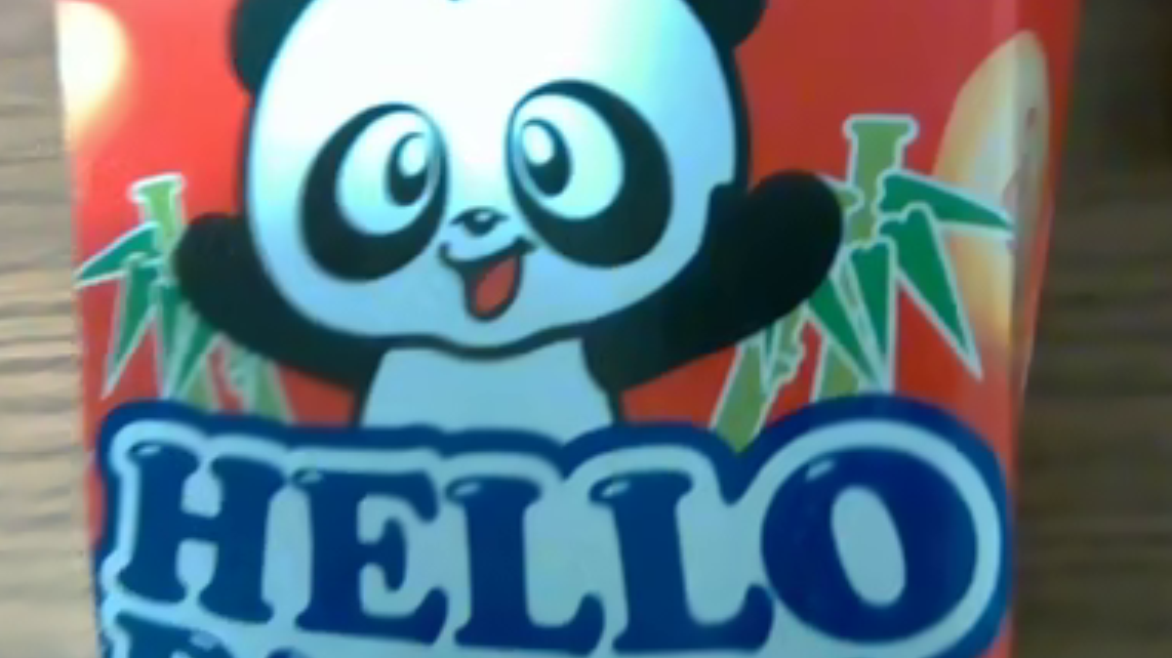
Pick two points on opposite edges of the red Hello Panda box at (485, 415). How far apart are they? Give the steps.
True span ≈ 6.2 cm
Endpoints: (84, 415), (1013, 415)
Span in the image = 1013 - 84 = 929 px
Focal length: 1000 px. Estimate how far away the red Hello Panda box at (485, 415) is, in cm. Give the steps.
Distance from the camera = focal length · true span / span in the image = 1000 · 6.2 / 929 = 6.7 cm
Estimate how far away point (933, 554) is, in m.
0.061
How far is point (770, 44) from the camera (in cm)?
6.1
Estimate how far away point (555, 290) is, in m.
0.063
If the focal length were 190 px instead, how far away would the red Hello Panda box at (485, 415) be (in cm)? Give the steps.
Distance from the camera = focal length · true span / span in the image = 190 · 6.2 / 929 = 1.3 cm
